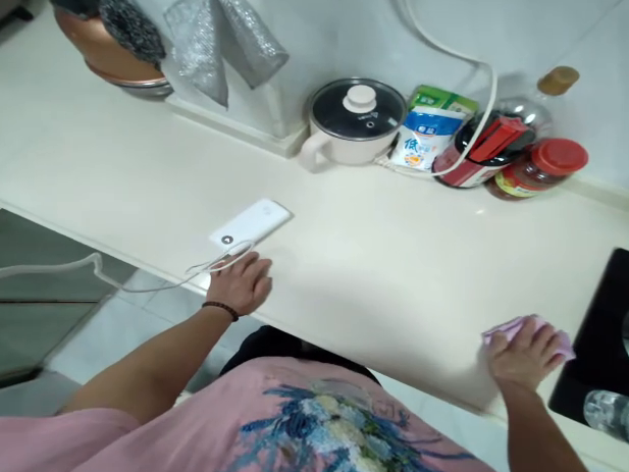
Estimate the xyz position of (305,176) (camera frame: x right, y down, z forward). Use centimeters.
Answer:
(-1.8, -16.0, 66.1)

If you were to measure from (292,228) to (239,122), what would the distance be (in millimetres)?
296

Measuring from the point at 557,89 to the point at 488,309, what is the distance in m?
0.47

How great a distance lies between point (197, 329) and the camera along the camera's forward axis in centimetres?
43.1

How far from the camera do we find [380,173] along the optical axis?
0.67m

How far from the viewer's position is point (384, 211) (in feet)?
2.19

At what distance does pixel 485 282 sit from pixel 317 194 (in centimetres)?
40.7

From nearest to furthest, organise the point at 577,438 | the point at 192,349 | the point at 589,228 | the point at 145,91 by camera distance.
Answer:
the point at 192,349 → the point at 577,438 → the point at 589,228 → the point at 145,91

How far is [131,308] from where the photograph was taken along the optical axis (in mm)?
1431

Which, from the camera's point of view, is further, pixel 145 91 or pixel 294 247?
pixel 145 91

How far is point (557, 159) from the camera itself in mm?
516

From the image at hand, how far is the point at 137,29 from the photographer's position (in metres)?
0.45

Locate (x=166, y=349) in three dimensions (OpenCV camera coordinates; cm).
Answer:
(-16.3, 16.5, 35.4)

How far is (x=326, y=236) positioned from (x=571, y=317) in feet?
1.66

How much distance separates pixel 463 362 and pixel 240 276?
1.439ft

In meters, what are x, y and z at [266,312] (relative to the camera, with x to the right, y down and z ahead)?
(-0.086, 0.181, 0.578)

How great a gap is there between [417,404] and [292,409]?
4.777ft

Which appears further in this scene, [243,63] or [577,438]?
[577,438]

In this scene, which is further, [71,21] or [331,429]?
[71,21]

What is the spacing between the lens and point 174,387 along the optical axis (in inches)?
13.36

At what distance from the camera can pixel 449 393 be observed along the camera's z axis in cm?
54.3

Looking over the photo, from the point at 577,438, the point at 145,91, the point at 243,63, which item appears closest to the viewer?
the point at 243,63

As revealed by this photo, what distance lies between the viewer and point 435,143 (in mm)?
632
